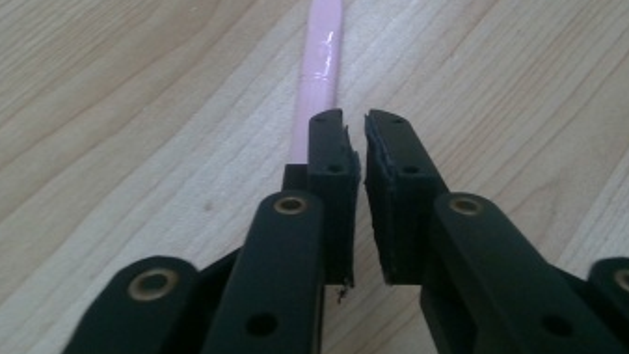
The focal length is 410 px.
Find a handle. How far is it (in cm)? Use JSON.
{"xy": [322, 30], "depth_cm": 14.2}
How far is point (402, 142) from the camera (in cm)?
9.3
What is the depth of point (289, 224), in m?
0.070
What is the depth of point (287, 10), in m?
0.144
